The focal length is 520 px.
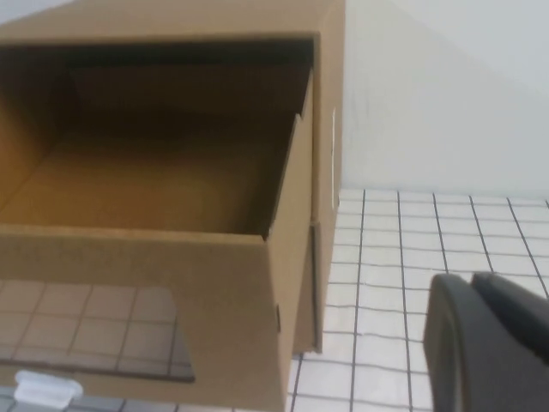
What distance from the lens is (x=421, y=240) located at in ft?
2.06

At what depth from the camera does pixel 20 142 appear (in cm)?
46.2

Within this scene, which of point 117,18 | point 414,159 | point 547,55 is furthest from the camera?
point 414,159

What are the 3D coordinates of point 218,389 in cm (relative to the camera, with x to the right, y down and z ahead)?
(-2.8, 10.1, 29.5)

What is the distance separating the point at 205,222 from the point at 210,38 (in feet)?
0.46

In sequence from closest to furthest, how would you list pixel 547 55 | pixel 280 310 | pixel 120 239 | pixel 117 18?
pixel 120 239
pixel 280 310
pixel 117 18
pixel 547 55

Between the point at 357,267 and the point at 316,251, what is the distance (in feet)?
0.62

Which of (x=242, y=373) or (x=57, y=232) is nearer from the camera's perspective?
(x=57, y=232)

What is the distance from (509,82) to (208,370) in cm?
53.2

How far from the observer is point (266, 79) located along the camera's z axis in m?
0.50

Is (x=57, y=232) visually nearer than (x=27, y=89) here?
Yes

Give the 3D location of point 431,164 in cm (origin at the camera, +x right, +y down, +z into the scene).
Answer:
(22.2, -6.5, 70.7)

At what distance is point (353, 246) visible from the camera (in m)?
0.62

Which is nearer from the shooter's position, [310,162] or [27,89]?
[310,162]

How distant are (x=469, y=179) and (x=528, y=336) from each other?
2.183 ft

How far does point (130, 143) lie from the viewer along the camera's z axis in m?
0.51

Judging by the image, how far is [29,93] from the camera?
18.51 inches

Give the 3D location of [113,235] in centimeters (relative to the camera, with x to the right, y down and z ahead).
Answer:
(-6.8, 1.1, 22.9)

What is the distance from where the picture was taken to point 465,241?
62.1cm

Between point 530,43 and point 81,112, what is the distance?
511 millimetres

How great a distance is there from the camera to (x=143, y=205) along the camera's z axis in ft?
1.43

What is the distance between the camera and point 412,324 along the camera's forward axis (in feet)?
1.66

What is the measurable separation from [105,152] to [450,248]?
39.9cm
